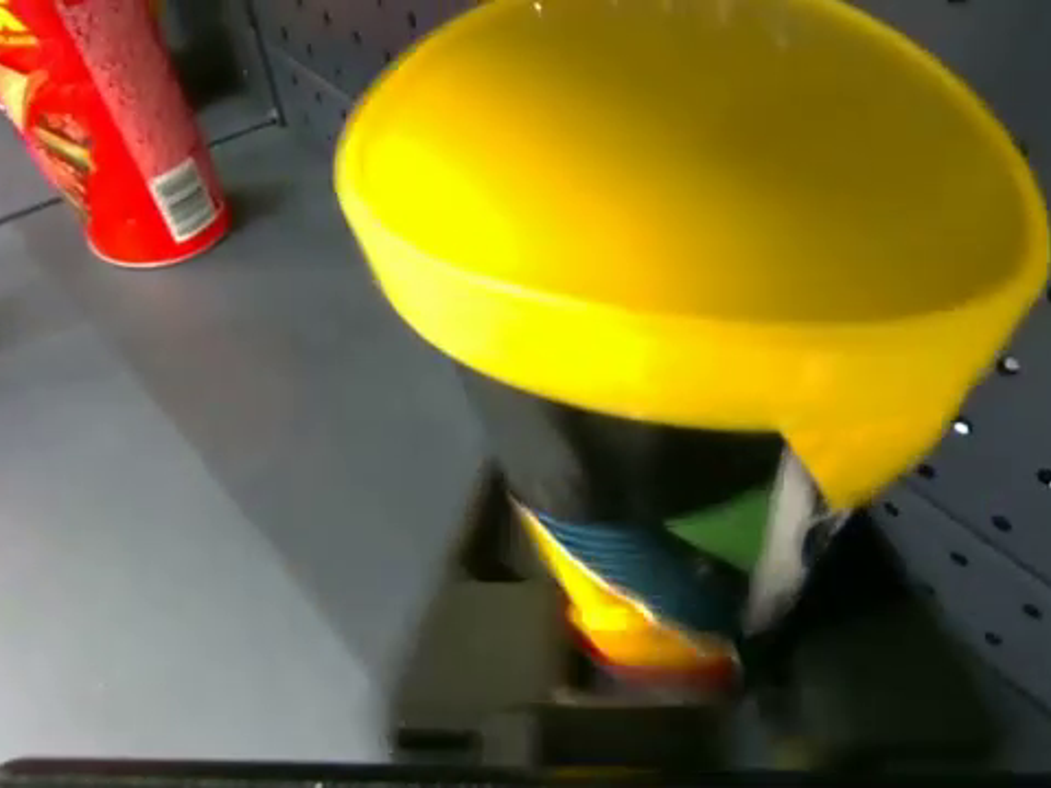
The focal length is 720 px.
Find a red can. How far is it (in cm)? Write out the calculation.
Pixel: (68, 55)
Opposite edges: (28, 149), (166, 55)
Size in pixels = sqrt((166 - 28)^2 + (149 - 55)^2) = 167 px
Physical size ≈ 6.7 cm
Depth = focal length * physical size / size in pixels = 720 * 6.7 / 167 = 28.9 cm
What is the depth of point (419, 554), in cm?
25.7
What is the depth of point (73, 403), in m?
0.288
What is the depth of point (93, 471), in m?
0.269
